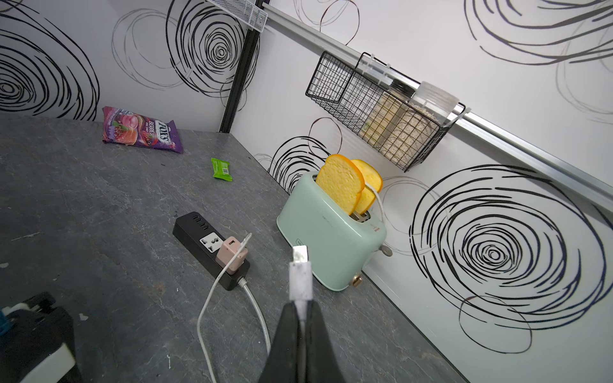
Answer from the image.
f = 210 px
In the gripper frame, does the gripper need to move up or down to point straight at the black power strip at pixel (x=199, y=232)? down
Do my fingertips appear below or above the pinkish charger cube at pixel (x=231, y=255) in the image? below
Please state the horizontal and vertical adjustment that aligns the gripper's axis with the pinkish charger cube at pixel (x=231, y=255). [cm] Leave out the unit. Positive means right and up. -11.4, -15.5
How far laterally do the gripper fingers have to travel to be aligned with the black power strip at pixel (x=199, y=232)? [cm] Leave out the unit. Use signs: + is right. -19.2
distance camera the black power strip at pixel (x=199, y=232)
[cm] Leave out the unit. 40.2
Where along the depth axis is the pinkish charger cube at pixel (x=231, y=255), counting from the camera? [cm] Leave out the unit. 34.8
